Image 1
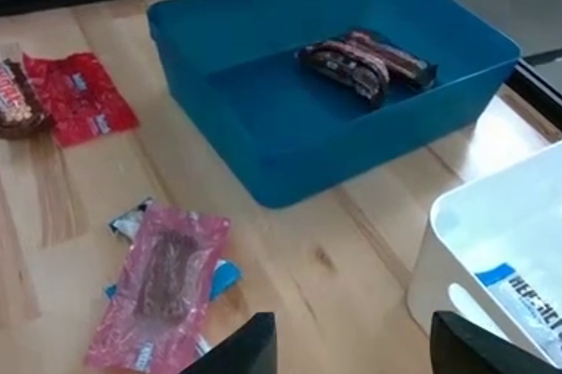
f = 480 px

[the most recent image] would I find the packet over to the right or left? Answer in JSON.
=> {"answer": "left"}
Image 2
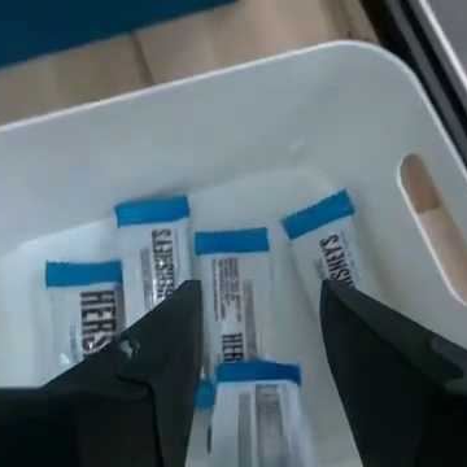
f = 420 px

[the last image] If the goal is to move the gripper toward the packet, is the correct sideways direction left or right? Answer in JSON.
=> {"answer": "left"}
